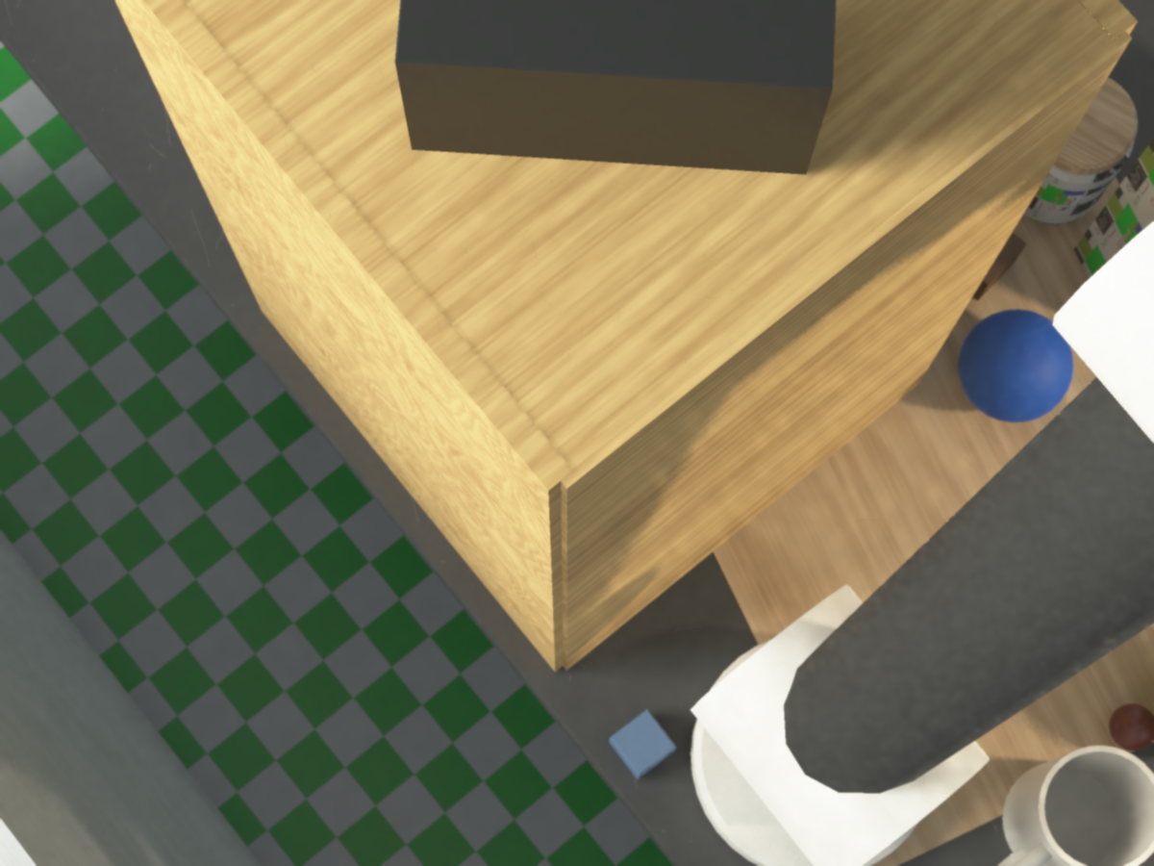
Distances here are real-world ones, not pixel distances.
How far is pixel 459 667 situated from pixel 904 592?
1174 millimetres

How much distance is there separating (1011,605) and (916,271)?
0.182 meters

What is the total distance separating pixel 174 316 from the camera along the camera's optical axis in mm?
2165

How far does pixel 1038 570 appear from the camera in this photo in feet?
2.707

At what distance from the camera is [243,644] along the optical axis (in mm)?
2097

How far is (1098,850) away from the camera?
132.0 centimetres

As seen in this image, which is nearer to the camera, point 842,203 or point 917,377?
point 842,203

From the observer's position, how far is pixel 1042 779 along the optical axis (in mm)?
1236

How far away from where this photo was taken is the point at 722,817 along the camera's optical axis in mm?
1293

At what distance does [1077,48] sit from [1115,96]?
476 millimetres

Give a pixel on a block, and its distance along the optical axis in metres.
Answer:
[642,744], 1.310 metres

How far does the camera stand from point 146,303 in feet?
7.111

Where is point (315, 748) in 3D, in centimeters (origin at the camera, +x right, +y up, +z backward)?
(-23.5, -28.3, -207.7)

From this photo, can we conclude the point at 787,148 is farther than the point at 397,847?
No

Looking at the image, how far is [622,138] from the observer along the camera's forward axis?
822 millimetres

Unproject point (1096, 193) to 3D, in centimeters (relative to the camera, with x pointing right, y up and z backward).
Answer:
(30.5, 14.0, -135.7)

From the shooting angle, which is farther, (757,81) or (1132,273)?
(757,81)

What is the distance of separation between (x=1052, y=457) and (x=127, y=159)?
0.780 metres
